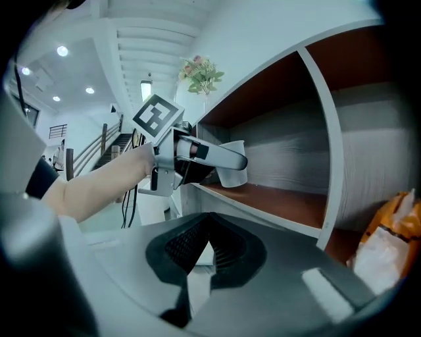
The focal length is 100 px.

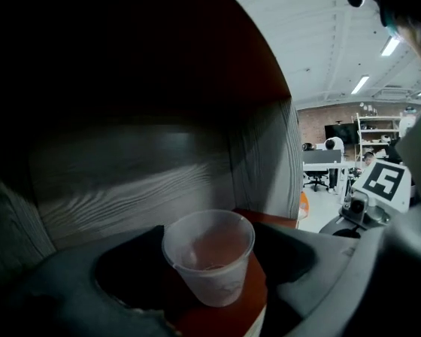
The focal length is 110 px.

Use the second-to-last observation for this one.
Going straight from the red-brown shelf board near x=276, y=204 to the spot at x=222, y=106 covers twenty-four centimetres.
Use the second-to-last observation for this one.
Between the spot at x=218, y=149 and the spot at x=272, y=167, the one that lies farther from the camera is the spot at x=272, y=167.
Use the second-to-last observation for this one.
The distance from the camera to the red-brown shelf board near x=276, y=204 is fourteen centimetres.
